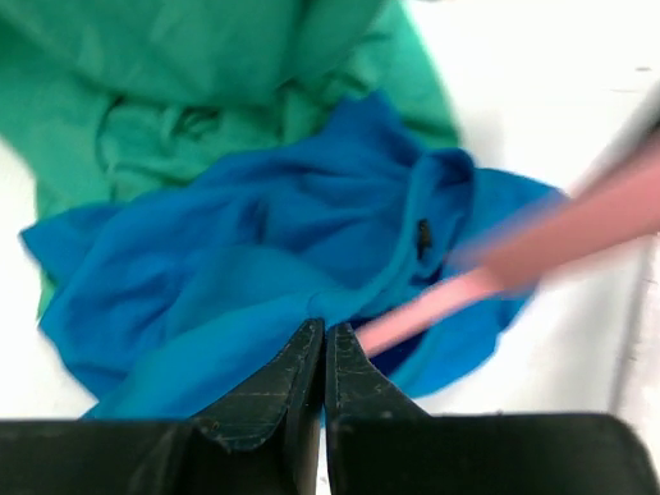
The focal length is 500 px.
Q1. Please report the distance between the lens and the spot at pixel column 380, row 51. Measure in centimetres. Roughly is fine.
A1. 38

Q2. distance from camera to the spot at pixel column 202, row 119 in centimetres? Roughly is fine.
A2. 37

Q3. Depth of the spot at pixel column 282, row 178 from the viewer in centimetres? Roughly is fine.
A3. 33

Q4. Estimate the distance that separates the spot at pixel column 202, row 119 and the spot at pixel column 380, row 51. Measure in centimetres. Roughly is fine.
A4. 14

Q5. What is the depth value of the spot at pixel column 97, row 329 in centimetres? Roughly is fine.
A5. 33

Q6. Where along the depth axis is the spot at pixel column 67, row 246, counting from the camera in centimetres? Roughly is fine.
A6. 33

